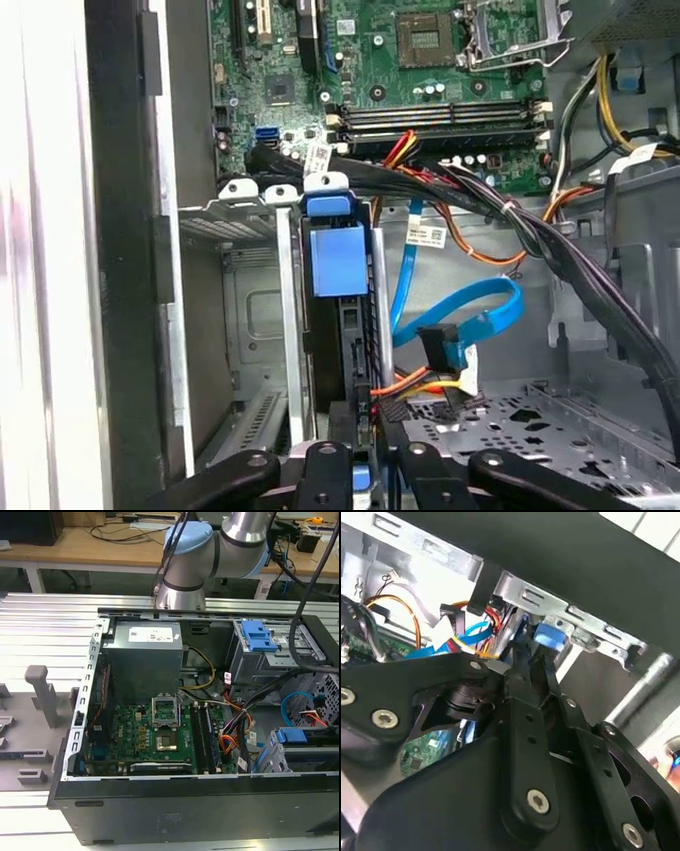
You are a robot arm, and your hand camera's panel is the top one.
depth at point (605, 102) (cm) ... 28.6
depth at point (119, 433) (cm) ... 14.6
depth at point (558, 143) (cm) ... 30.9
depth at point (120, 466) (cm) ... 14.6
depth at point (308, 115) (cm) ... 30.7
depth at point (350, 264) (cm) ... 16.6
